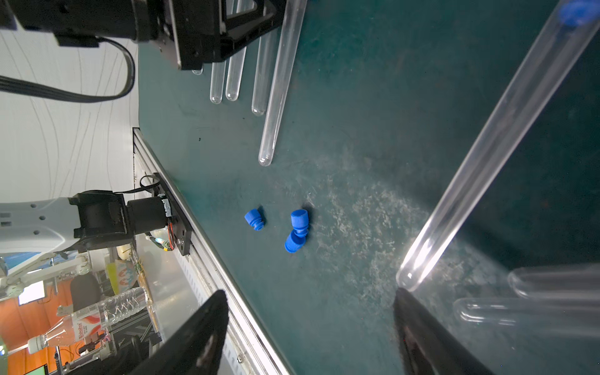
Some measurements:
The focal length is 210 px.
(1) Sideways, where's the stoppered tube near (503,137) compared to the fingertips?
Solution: 0.097 meters right
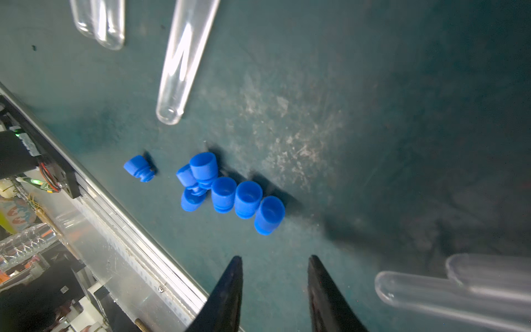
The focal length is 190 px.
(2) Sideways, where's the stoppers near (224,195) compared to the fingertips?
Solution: 0.030 meters left
